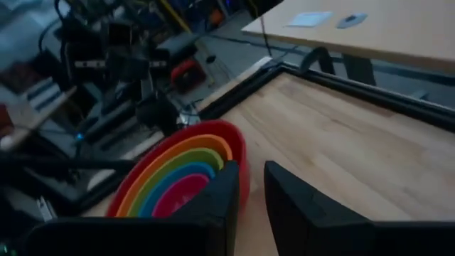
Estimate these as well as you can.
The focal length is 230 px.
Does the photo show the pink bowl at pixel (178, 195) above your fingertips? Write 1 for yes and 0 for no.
0.
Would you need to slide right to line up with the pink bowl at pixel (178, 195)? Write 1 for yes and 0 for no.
0
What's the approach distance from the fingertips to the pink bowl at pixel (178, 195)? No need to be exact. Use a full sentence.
To be level with the pink bowl at pixel (178, 195), the gripper must still advance 24 cm.
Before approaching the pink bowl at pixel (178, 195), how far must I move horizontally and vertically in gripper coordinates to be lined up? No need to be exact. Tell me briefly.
Go 10 cm left and 20 cm down.
